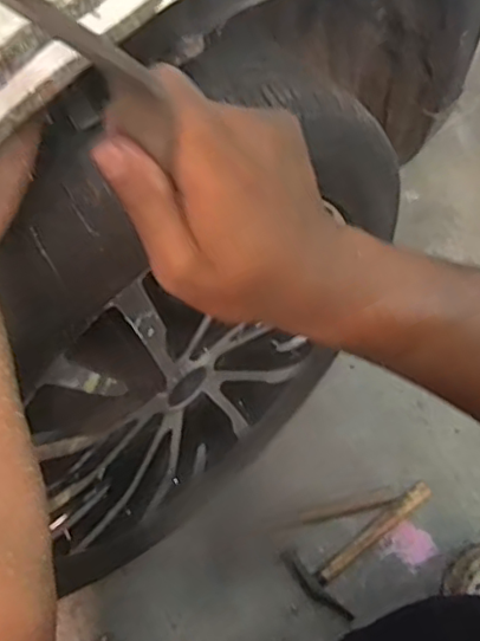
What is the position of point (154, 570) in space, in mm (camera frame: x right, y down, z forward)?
(-114, 335, 922)

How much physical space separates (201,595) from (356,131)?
0.63m

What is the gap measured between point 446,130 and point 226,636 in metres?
0.99

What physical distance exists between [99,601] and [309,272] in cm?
74.1

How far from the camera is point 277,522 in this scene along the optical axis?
36.87 inches

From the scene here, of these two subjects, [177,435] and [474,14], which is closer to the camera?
[474,14]

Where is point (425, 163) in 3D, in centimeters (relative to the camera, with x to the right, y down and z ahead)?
(34.8, -29.4, 129.9)

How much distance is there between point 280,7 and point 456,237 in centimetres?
55.8

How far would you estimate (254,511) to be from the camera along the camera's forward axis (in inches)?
36.73

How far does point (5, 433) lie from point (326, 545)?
69.0cm

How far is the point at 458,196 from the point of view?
126.1 cm

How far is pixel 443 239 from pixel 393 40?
501 millimetres

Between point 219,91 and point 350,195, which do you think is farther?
point 350,195

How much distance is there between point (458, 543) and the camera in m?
0.95

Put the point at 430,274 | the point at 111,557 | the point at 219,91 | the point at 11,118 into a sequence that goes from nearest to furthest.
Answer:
the point at 11,118 < the point at 430,274 < the point at 219,91 < the point at 111,557

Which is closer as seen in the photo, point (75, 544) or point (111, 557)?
point (75, 544)

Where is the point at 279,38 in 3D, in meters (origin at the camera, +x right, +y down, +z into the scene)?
(0.049, -0.346, 0.855)

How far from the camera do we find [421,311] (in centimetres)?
35.1

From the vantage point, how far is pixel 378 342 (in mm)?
353

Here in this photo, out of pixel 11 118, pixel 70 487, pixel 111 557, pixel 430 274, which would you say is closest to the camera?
pixel 11 118

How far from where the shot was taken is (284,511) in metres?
0.95

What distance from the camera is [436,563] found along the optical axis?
942mm

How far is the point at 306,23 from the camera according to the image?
82.6 centimetres
